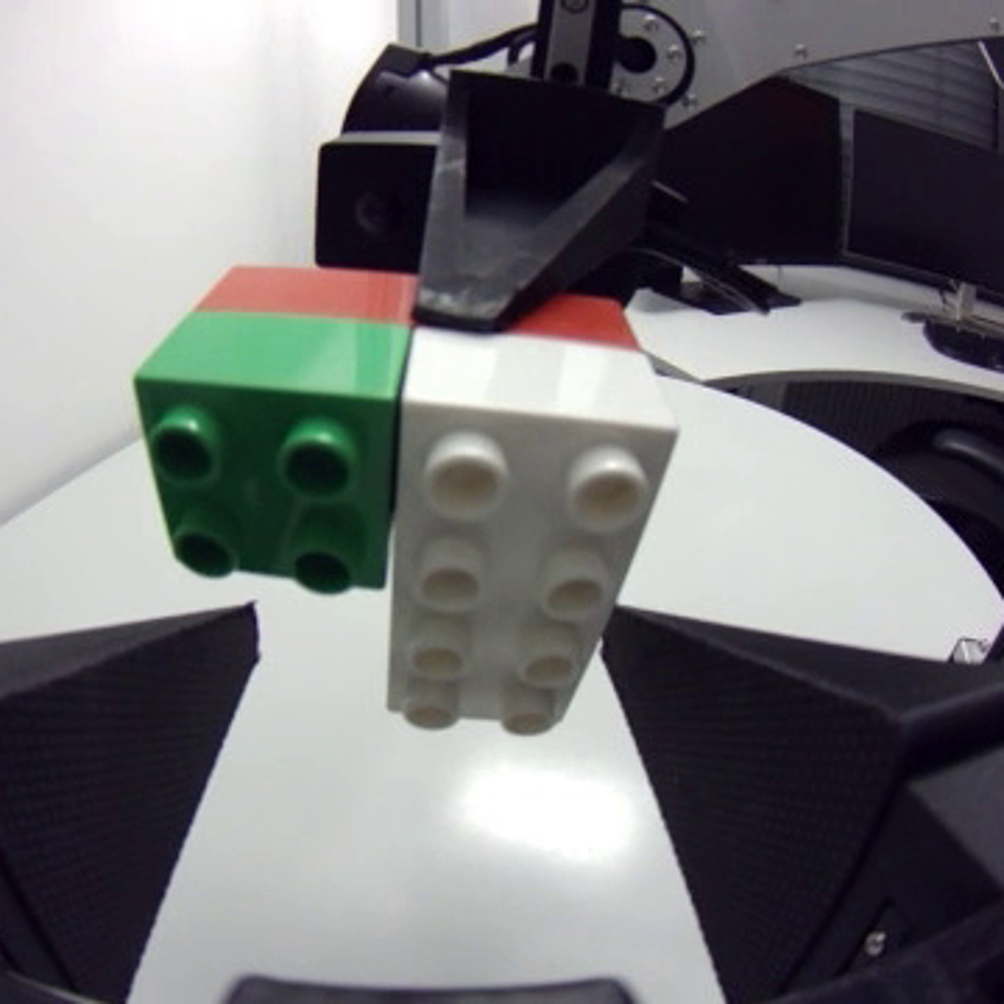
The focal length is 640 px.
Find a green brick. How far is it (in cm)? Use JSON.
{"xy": [271, 458], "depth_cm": 7.1}
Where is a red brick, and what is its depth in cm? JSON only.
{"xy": [308, 294], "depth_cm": 8.7}
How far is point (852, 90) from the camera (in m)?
1.570
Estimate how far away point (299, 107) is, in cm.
89.9
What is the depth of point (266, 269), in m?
0.093
